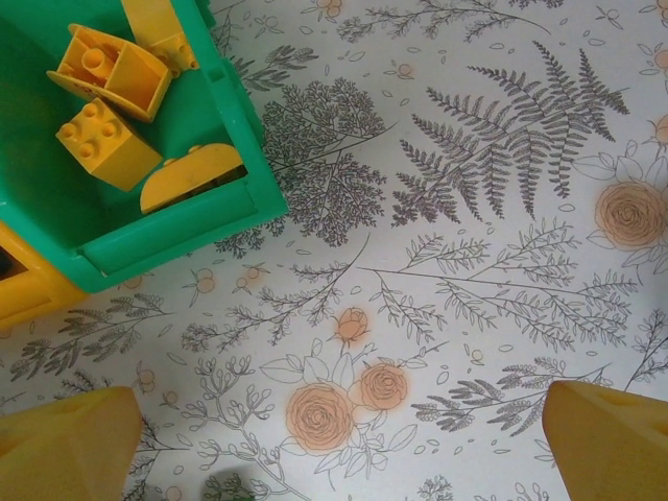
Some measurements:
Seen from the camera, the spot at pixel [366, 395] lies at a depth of 23.5 cm.
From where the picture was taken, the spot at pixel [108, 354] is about 25.0 cm away.
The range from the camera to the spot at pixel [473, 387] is 23.1 cm.
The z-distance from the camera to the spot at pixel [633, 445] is 6.8 cm.
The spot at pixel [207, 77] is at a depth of 18.1 cm.
